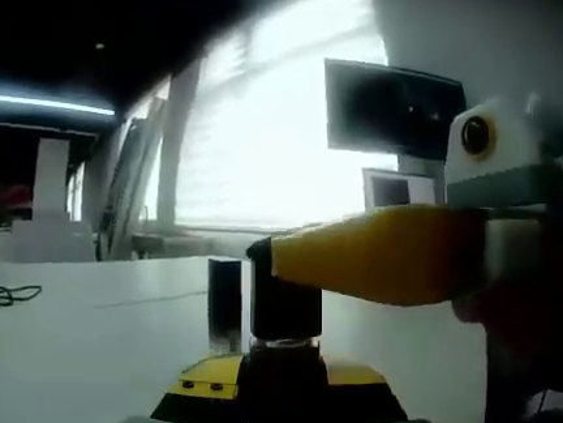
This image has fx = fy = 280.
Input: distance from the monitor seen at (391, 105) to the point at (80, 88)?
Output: approx 13.3 feet
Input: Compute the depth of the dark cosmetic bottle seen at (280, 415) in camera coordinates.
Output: Looks like 0.3 feet.
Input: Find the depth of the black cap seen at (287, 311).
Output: It's 0.3 feet away.
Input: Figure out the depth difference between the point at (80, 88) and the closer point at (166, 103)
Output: Estimated 1.9 feet.
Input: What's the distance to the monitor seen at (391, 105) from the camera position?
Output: The camera is 3.0 feet from the monitor seen at (391, 105).
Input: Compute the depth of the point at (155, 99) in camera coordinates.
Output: It's about 7.3 feet away.
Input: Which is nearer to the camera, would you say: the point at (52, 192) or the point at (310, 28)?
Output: The point at (310, 28), it seems.
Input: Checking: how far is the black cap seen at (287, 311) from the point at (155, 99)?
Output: The distance is about 8.8 feet.
